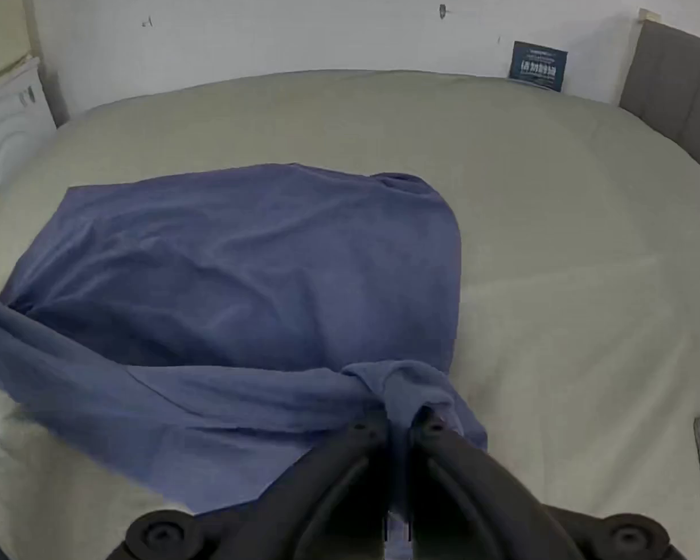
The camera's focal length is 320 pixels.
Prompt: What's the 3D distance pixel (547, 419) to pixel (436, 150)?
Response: About 14.6 in

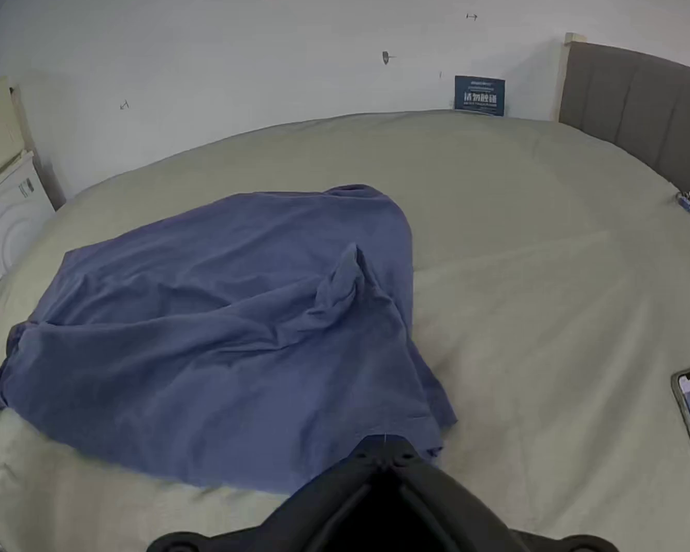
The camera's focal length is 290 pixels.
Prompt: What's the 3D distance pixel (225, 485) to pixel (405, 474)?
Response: About 5.3 in

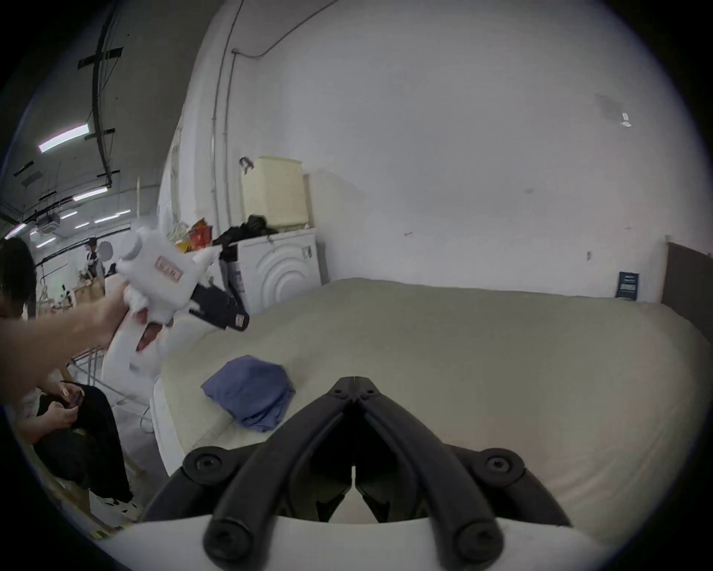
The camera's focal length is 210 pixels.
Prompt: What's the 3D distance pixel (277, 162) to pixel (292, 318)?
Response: About 39.1 in

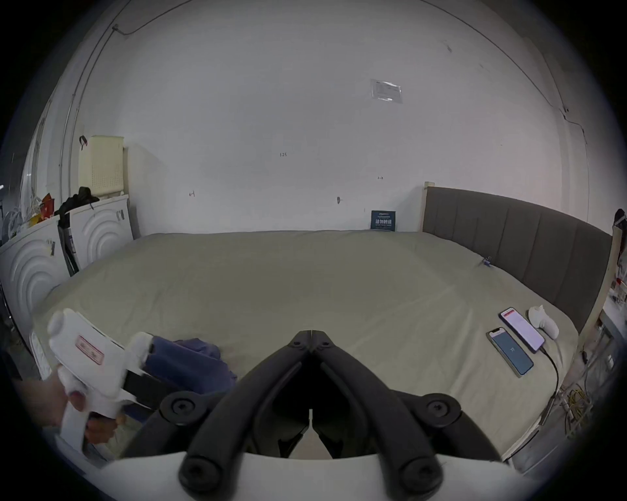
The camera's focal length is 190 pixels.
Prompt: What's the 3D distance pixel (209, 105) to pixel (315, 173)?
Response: About 34.7 in

